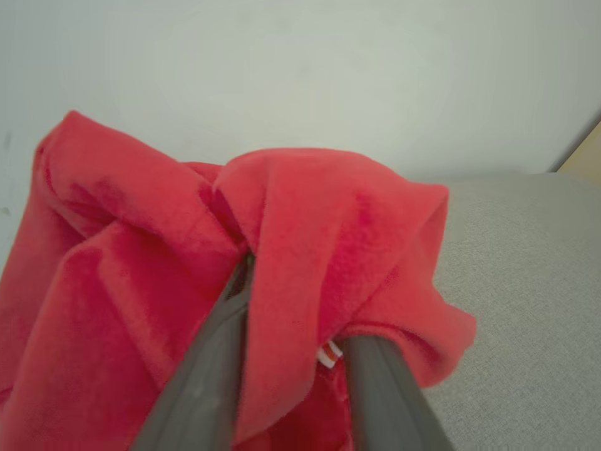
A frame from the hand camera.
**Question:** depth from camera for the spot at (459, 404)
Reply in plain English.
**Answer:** Roughly 17.0 cm.

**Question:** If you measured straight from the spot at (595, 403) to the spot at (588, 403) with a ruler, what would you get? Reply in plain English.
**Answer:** Estimated: 0.9 cm.

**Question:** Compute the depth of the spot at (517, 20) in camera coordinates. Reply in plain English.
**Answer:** About 39.3 cm from the camera.

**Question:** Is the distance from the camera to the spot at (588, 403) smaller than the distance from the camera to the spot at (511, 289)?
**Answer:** yes

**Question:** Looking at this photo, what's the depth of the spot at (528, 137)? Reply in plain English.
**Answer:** I'd estimate 57.5 cm.

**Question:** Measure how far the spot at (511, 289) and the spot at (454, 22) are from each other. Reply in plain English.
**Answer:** Close to 31.7 cm.

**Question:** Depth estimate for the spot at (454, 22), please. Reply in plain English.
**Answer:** Somewhere near 36.9 cm.

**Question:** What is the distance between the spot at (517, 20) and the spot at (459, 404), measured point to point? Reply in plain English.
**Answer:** Close to 47.0 cm.

